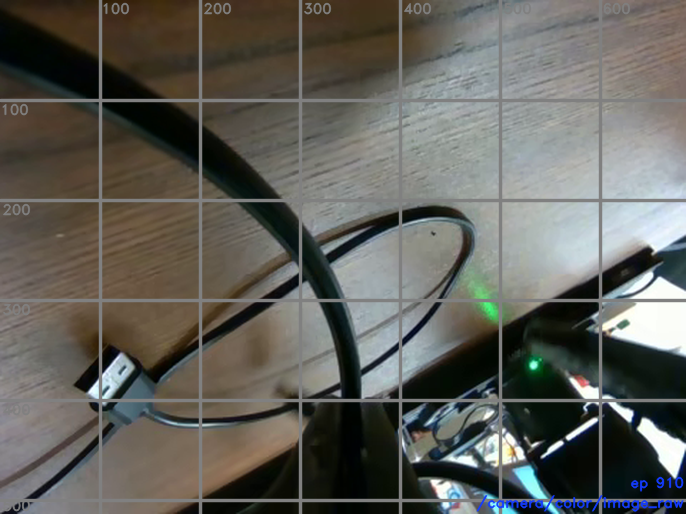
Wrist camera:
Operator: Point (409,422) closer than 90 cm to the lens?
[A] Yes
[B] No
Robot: A
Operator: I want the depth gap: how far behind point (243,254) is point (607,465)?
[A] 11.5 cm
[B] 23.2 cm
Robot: B
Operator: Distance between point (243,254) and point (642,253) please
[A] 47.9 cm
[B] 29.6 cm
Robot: A
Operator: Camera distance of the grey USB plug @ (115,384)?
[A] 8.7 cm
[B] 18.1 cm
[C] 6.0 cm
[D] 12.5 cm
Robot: D
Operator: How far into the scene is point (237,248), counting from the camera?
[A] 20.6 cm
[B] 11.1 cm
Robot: B
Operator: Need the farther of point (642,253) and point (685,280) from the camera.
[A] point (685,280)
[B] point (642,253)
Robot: A
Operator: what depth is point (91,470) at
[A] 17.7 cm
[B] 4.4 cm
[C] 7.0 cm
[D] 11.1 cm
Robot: A
